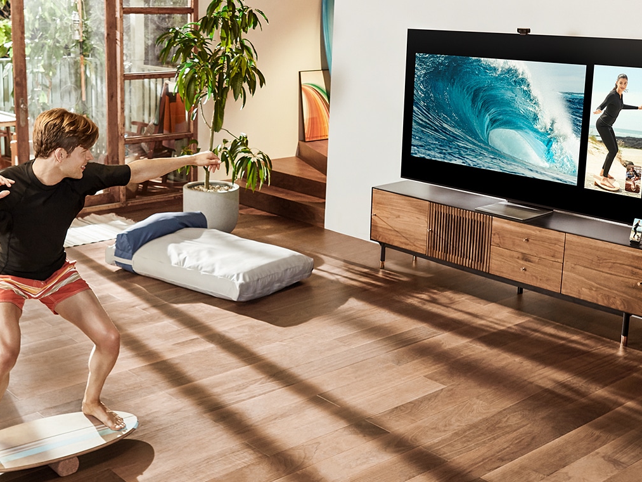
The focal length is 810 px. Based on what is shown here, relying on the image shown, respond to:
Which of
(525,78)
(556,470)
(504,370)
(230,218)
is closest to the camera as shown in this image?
(556,470)

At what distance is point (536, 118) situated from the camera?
460 cm

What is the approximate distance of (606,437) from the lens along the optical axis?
3302 mm

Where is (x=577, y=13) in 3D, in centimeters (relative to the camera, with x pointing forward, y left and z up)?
(460, -144, 128)

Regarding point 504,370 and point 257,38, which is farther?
point 257,38

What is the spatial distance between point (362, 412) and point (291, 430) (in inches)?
13.7

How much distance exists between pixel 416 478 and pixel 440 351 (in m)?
1.23

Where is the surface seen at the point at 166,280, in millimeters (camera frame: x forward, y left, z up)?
(4931, 953, -244)

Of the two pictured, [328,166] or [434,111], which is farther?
[328,166]

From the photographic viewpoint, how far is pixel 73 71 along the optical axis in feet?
20.9

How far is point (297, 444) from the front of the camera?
10.3 ft

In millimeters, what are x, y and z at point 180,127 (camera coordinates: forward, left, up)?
(7065, 1236, 998)

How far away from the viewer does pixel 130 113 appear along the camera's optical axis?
6747 millimetres

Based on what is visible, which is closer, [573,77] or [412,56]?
[573,77]

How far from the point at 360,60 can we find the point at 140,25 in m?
1.98

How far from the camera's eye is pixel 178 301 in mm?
4663

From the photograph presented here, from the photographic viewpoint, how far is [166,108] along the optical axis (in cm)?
694

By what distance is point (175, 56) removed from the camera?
6.07 meters

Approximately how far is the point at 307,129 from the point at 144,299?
11.0ft

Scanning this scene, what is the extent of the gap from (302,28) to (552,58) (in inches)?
133

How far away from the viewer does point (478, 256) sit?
15.9ft

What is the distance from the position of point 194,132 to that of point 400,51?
90.9 inches

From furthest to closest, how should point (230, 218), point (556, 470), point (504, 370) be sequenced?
1. point (230, 218)
2. point (504, 370)
3. point (556, 470)
